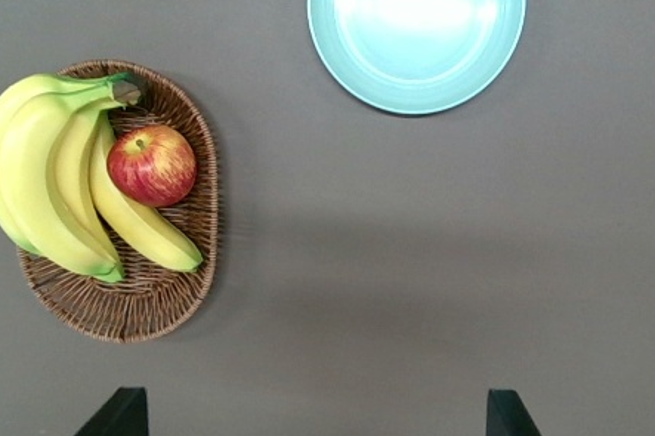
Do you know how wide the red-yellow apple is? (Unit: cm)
roughly 8 cm
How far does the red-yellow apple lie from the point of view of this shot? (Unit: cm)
roughly 51 cm
